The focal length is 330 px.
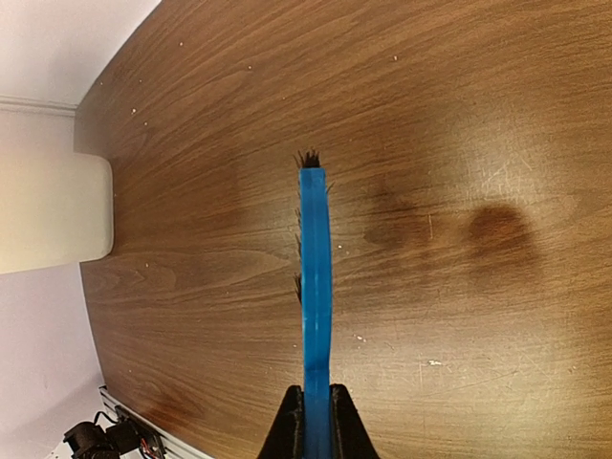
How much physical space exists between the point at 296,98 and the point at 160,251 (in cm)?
26.5

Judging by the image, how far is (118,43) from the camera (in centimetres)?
48.8

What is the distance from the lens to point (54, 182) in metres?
0.376

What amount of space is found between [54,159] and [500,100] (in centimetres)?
55.7

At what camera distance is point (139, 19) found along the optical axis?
0.441 m

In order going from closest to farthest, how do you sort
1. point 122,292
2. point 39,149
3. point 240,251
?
point 240,251 < point 122,292 < point 39,149

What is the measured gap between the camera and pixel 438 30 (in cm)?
19.1

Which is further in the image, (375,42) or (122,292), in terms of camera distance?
(122,292)

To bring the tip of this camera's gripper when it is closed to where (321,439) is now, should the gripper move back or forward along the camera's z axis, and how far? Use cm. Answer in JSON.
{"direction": "back", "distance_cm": 2.1}

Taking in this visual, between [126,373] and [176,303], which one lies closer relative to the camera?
[176,303]

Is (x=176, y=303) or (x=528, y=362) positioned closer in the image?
(x=528, y=362)

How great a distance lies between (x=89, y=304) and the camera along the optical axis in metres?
0.596

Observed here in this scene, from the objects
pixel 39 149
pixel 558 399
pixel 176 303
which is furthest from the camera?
pixel 39 149

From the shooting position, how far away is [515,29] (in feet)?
0.525

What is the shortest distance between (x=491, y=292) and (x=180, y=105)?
37.6 centimetres

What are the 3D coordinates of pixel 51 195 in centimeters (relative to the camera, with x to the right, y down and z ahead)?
(-38.4, -4.7, 37.2)

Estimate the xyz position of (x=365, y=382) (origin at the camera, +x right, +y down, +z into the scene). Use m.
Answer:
(0.044, 0.124, 0.237)

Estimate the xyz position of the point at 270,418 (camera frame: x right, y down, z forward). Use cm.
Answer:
(-4.3, 19.9, 29.8)

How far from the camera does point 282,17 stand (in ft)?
0.870

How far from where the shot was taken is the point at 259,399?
0.998 feet

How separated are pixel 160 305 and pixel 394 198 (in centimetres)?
34.2

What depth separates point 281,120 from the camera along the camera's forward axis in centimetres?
27.0

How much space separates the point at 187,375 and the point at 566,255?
427mm

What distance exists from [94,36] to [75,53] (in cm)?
6.7

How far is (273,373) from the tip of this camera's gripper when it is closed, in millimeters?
220

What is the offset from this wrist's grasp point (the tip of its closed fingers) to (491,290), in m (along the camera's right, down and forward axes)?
(0.114, -0.014, 0.092)

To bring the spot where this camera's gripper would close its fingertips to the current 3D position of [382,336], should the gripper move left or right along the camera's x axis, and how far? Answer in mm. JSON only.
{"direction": "right", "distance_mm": 52}
